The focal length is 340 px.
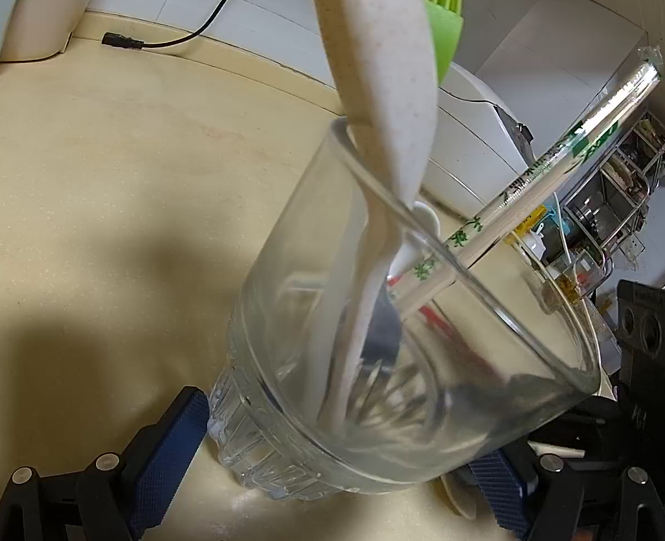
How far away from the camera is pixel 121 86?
26.2 centimetres

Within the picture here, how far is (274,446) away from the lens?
0.084 metres

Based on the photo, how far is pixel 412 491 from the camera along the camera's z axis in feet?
0.442

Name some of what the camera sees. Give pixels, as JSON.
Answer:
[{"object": "glass", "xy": [394, 368]}]

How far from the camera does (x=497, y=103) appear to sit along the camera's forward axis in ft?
1.349

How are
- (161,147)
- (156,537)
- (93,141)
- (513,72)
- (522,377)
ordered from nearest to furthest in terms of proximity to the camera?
(522,377), (156,537), (93,141), (161,147), (513,72)

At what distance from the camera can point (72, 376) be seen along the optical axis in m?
0.093

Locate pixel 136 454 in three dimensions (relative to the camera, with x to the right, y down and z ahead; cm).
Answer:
(-5.0, 4.6, 6.6)

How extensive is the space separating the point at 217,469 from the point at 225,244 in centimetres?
12.5

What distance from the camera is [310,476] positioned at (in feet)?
0.277

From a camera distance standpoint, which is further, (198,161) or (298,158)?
(298,158)

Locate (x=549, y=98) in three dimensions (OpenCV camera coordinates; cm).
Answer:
(46.1, -38.0, 55.1)

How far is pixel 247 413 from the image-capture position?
0.285 ft

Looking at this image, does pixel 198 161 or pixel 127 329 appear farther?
pixel 198 161

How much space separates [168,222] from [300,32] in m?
0.483

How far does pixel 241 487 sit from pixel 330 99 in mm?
651

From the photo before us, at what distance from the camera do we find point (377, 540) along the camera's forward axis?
0.107 metres

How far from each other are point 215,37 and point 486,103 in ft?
1.359
